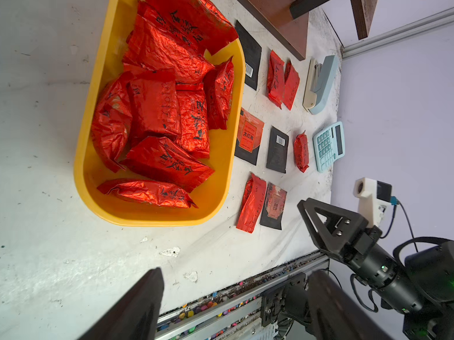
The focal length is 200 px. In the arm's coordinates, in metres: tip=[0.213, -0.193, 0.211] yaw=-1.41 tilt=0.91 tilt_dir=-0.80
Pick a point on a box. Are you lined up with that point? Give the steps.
Box: pixel (160, 220)
Going straight down, the gripper lands at: (138, 228)
Error right in the image ~ 0.022 m
Error up in the image ~ 0.004 m
Image right, in the arm's axes = (cos(yaw), sin(yaw)) = (cos(-1.41), sin(-1.41)) = (0.160, -0.987)
Image up, in the arm's axes = (-sin(yaw), cos(yaw)) = (0.987, 0.160)
Move = error right * image right + error up * image up = 0.022 * (0.160, -0.987) + 0.004 * (0.987, 0.160) = (0.007, -0.021) m
Target = tip + move = (0.213, -0.193) + (0.007, -0.021) = (0.220, -0.214) m
Distance to move = sqrt(0.007**2 + (-0.021)**2) = 0.022 m
Lined up (within 0.02 m)? 0.022 >= 0.02, so no
